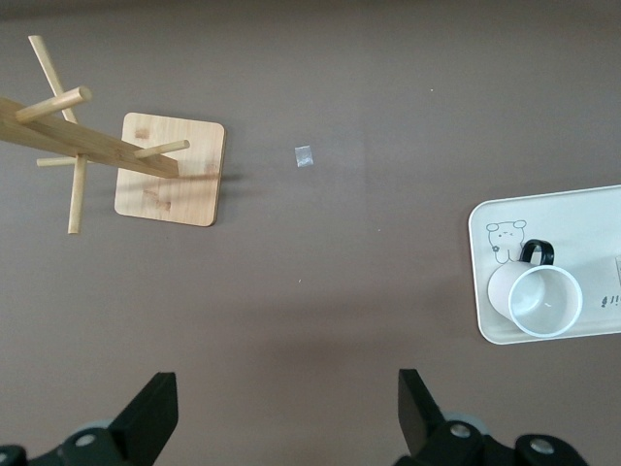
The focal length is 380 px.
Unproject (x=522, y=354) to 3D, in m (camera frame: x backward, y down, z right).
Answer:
(-0.572, 0.180, 0.321)

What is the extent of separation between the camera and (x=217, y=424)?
23.76 inches

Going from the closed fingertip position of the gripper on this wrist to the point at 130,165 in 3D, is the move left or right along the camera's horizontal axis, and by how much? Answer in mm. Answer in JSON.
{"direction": "left", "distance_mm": 211}

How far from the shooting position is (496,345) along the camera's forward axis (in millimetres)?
573

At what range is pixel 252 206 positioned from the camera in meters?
0.583

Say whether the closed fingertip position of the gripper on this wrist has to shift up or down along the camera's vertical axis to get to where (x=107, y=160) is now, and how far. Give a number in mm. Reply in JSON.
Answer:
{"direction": "up", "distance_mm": 147}

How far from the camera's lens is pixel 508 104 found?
55.4 centimetres

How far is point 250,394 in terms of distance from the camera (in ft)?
1.962

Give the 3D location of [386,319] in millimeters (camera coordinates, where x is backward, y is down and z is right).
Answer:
(-580, 127, 113)

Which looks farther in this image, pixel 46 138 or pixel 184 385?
pixel 184 385

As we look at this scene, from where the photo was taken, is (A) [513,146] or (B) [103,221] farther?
(B) [103,221]

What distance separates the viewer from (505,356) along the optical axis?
57.4cm

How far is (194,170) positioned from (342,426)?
46.2 centimetres

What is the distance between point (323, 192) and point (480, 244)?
0.820ft

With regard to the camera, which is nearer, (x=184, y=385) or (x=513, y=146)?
(x=513, y=146)

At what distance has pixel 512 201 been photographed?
0.561 metres

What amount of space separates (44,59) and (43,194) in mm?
336

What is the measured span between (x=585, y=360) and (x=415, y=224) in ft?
1.088

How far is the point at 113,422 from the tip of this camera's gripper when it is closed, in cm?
7.2

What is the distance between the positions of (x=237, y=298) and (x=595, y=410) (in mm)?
575

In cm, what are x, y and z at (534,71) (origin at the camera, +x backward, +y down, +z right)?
(-55.0, -24.5, 32.6)

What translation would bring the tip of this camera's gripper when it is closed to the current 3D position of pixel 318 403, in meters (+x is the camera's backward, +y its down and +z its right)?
(-0.428, 0.200, 0.018)

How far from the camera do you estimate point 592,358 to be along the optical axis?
567mm

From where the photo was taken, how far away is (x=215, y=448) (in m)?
0.606

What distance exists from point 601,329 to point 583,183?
221 mm
